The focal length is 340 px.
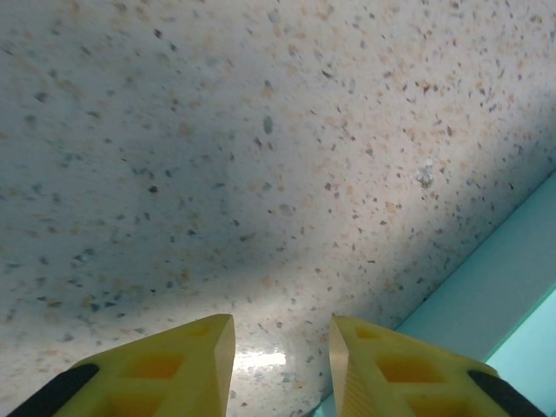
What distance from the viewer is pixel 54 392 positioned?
0.055m

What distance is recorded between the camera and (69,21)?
92mm

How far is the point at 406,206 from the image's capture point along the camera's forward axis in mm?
127

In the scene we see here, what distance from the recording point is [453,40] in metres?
0.124

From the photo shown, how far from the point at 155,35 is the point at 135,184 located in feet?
0.144

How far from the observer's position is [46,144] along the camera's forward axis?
94 mm

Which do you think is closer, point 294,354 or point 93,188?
point 93,188

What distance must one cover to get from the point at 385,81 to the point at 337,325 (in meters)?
0.085

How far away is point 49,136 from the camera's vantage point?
0.307 ft

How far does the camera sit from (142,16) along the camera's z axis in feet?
0.315

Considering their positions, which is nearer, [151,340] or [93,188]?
[151,340]

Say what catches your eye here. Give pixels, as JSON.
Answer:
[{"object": "paper box", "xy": [512, 287]}]

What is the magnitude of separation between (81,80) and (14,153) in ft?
0.089

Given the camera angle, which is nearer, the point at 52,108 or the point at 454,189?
the point at 52,108

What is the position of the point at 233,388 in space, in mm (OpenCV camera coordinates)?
(-16, 63, 118)

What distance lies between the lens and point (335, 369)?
8.5 centimetres

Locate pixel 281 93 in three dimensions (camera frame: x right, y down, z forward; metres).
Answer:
(0.001, -0.037, 0.109)

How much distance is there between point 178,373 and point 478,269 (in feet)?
0.385
